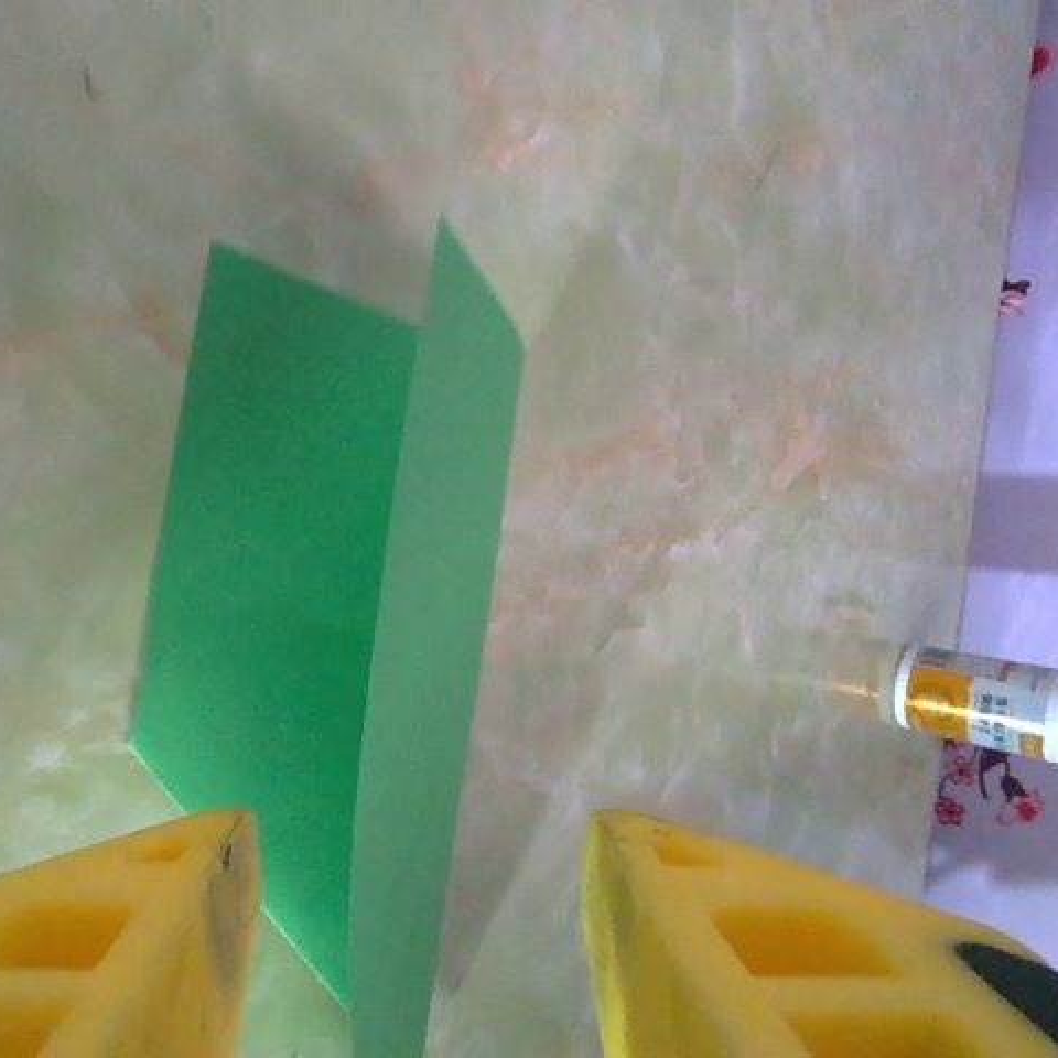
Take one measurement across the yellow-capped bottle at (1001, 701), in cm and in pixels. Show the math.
True size ≈ 4.9 cm
Edges: (991, 749), (1010, 660)
Size in pixels = √((1010 - 991)² + (749 - 660)²) = 91 px
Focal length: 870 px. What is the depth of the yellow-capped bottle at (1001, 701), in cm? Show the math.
Depth = focal length · true size / size in pixels = 870 · 4.9 / 91 = 46.8 cm
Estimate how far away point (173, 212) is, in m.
0.17
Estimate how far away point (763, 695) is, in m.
0.38
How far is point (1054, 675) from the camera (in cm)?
45.5
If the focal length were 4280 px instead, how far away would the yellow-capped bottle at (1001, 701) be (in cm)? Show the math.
Depth = focal length · true size / size in pixels = 4280 · 4.9 / 91 = 230.5 cm
